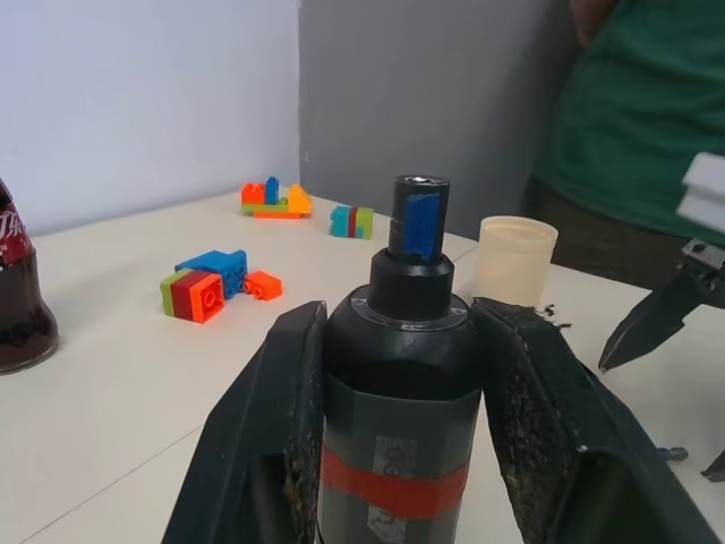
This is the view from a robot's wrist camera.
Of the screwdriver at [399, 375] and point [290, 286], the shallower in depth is the screwdriver at [399, 375].
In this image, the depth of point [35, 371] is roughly 31.6 cm.
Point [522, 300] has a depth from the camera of 38.9 cm.
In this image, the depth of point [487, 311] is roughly 9.0 cm.
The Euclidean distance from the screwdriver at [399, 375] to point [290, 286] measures 38.3 cm.
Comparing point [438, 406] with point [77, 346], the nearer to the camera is point [438, 406].
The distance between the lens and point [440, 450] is 8.7 cm.
